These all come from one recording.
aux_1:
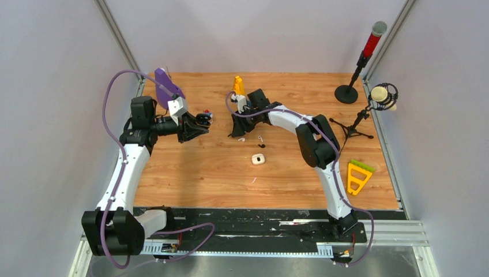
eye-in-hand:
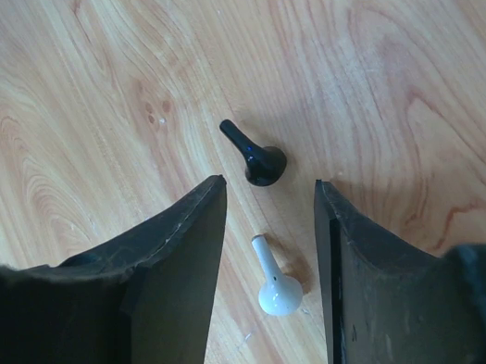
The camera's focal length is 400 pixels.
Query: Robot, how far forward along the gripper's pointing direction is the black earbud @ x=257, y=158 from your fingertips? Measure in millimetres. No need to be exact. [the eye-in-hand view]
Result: 12mm
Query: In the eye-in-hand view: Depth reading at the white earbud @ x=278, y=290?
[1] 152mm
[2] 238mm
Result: [1]
